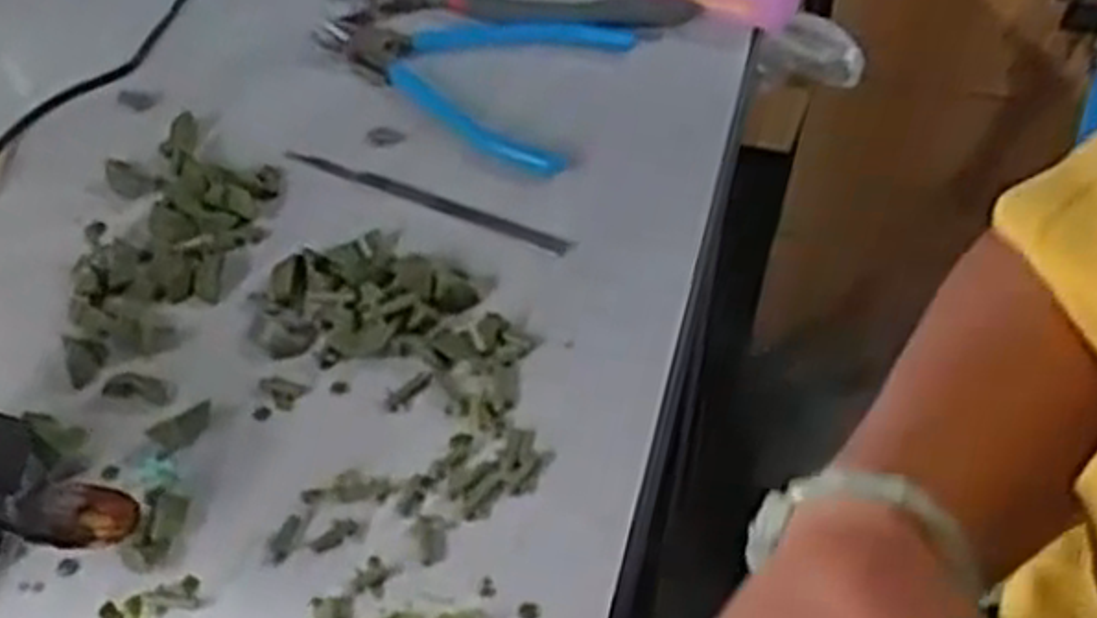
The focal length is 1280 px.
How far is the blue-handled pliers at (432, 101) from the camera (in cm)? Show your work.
Opposite edges: (323, 39), (639, 39)
Actual span across the line of sight ≈ 15.2 cm
Apparent span = 639 − 323 = 316 px
Distance from the camera = focal length × actual span / apparent span = 1280 × 15.2 / 316 = 61.6 cm
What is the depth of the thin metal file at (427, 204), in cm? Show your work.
Opposite edges: (288, 152), (569, 251)
Actual span across the line of sight ≈ 13.3 cm
Apparent span = √((569 − 288)² + (251 − 152)²) = 298 px
Distance from the camera = focal length × actual span / apparent span = 1280 × 13.3 / 298 = 57.1 cm
